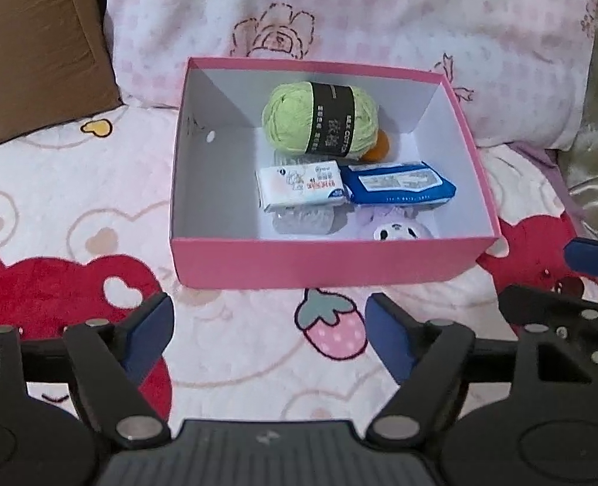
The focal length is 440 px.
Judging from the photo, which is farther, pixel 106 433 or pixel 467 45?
pixel 467 45

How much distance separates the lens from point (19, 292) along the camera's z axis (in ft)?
1.207

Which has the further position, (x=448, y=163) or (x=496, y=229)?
(x=448, y=163)

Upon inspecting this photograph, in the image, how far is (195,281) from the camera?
388 mm

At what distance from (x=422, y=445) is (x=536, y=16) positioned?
0.537 m

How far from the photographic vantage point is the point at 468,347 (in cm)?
9.1

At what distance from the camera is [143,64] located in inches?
17.03

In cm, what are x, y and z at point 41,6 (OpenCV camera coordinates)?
(-26.3, -24.0, 34.5)

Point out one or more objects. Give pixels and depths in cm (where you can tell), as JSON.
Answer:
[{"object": "small plush toy", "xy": [398, 231]}, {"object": "orange ball", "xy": [379, 146]}, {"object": "green yarn ball", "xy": [322, 119], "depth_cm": 40.6}, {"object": "pink box", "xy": [319, 268], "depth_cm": 37.9}, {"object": "blue wipes pack", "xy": [401, 184], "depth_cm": 43.9}, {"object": "white tissue pack", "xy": [299, 186], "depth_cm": 41.3}]

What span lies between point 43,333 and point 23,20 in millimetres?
320

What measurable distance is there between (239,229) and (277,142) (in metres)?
0.096

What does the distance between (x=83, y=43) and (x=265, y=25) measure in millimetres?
202

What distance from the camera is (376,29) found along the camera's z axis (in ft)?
1.456

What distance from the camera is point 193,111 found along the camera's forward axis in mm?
458

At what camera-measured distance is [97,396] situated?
6.8 centimetres

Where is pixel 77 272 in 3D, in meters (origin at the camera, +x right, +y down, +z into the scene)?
(-0.216, 0.033, 0.390)

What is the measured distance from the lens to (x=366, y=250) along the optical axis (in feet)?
1.146

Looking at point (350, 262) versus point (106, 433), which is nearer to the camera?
point (106, 433)
